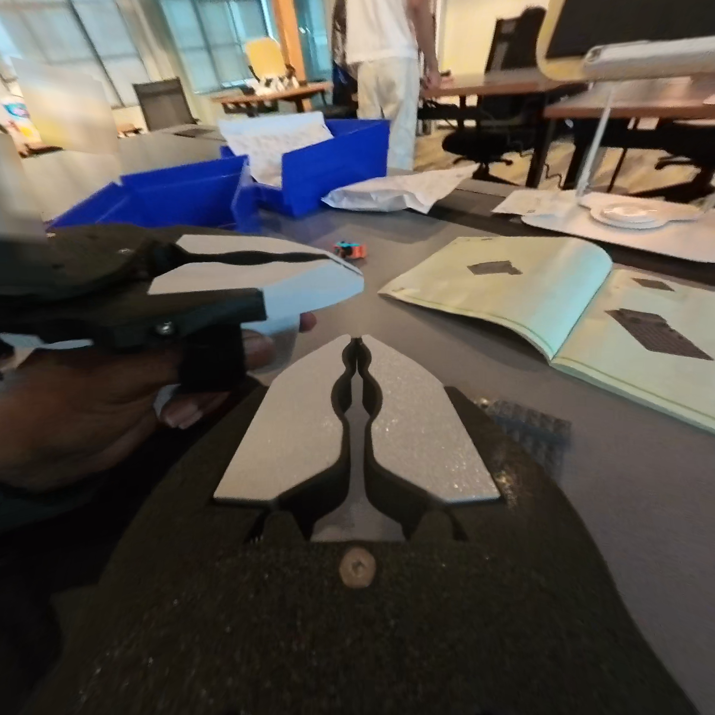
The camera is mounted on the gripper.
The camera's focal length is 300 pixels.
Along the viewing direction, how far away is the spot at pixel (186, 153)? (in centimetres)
Looks like 92.6 cm.
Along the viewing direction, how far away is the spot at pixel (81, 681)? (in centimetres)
Looks like 4.1 cm.
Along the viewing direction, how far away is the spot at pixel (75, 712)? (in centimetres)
Looks like 3.7 cm.
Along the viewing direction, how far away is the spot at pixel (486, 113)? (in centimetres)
Looks like 149.4 cm.
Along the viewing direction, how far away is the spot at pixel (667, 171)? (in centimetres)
Looks like 235.7 cm.
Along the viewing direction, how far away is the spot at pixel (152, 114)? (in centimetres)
Looks like 287.4 cm.
